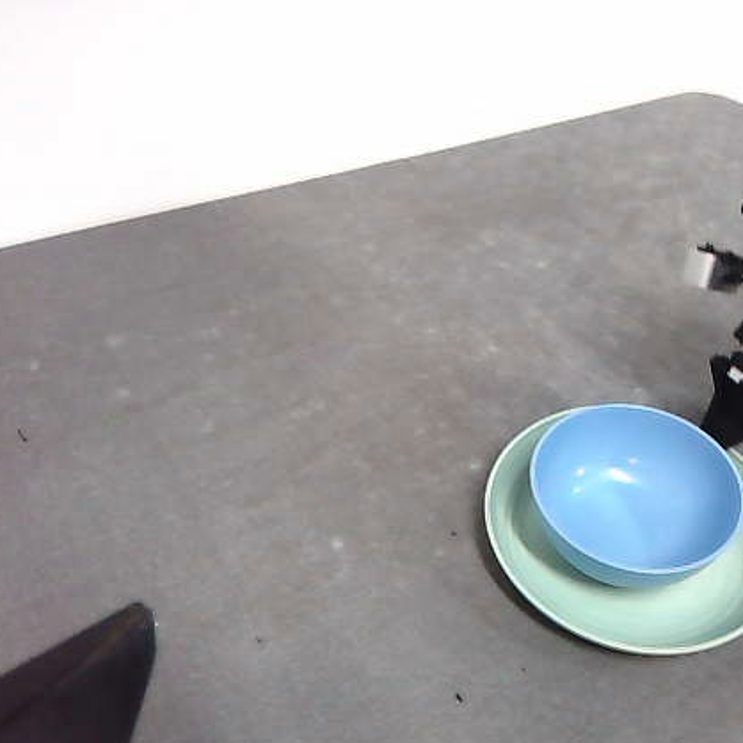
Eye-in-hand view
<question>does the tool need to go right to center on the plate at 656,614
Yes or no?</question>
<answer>yes</answer>
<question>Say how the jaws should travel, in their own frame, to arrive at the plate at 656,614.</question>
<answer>right 12.5 cm, down 21.7 cm, forward 32.9 cm</answer>
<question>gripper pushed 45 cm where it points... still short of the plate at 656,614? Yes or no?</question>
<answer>no</answer>
